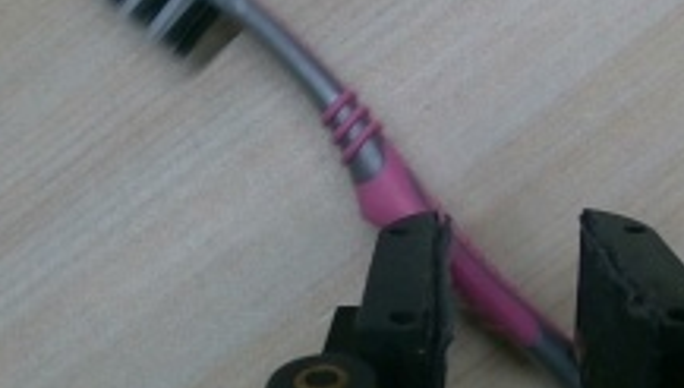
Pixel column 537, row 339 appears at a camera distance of 11.2cm.
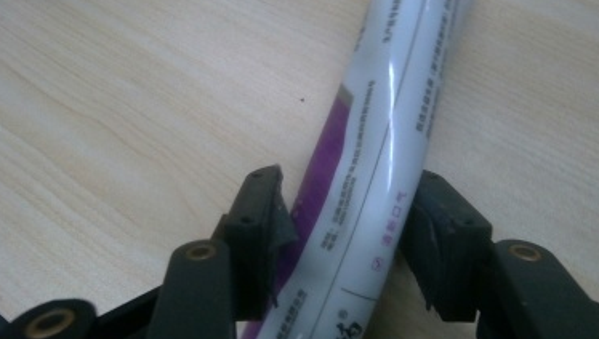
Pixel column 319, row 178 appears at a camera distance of 8.6cm.
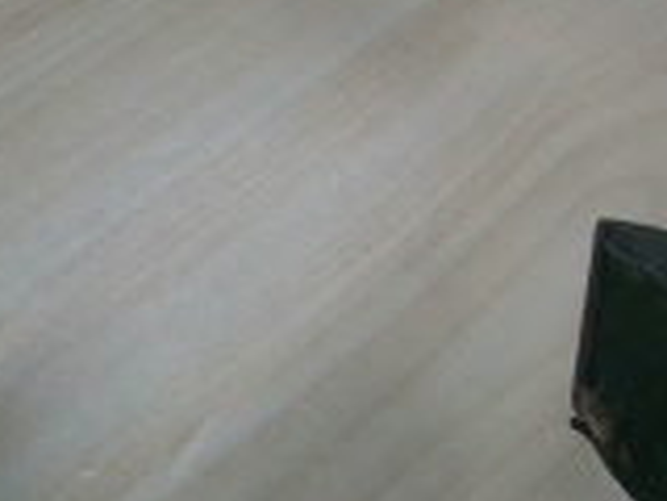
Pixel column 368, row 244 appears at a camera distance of 13.4cm.
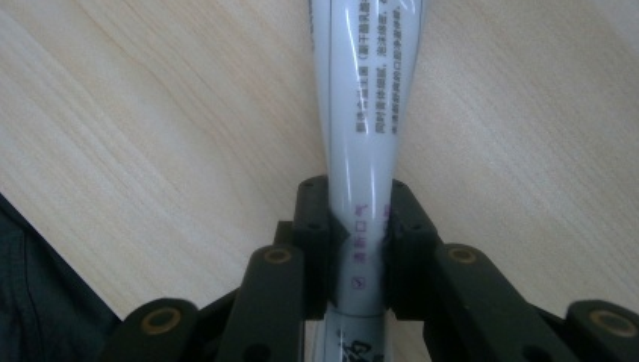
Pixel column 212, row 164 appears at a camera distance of 11.6cm.
